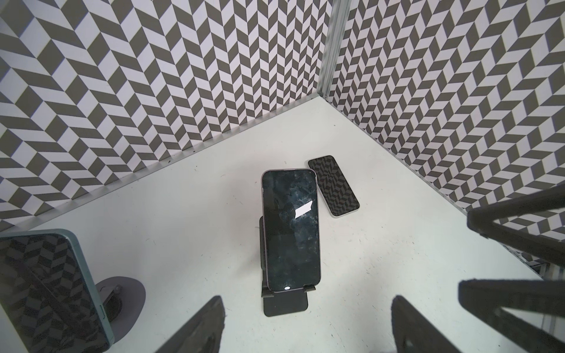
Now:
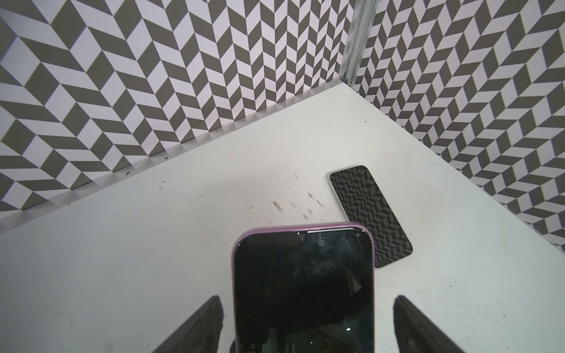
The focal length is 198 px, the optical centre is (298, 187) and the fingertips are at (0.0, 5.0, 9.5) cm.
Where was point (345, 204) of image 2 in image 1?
[318, 179]
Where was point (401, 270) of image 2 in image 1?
[352, 218]
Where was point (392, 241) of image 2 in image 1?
[348, 202]
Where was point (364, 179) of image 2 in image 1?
[332, 163]
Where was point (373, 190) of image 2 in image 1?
[337, 170]
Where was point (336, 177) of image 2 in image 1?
[312, 162]
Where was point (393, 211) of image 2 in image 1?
[347, 181]
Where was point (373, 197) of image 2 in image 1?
[336, 175]
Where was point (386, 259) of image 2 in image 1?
[342, 211]
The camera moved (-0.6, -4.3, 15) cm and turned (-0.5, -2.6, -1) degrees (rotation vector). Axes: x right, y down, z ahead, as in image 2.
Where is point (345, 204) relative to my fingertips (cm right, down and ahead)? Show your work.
In image 1: (318, 179)
Lens distortion: small, but non-square pixels can throw off triangulation
Estimated depth ≈ 29.9 cm
Right of the camera ≈ 7.0 cm
Down from the camera ≈ 2.3 cm
From the fingertips = (right, down, depth) − fingertips = (7.0, 2.3, 29.9) − (0.0, 5.0, 9.5) = (7.0, -2.7, 20.4) cm
Between the fingers? no
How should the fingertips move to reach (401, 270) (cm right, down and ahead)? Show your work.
In image 1: (352, 218)
Lens distortion: small
With the camera's turn undone = (352, 218) rotated by (0.5, 2.6, 1) degrees = (361, 218)
Shift in y = 218 − 270 = -52 px
Pixels from centre = 218 − 187 = 31 px
Depth = (focal length × move down − pixels from centre × move ahead) / shift = (198 × (-4.3) − 31 × 15) / (-52) = (-851.4 − 465) / (-52) = -1316.4 / (-52) = 25.3 cm
Right of the camera ≈ 13.0 cm
Down from the camera ≈ 9.8 cm
From the fingertips = (right, down, depth) − fingertips = (13.0, 9.8, 25.3) − (0.0, 5.0, 9.5) = (13.0, 4.8, 15.8) cm
Between the fingers? no
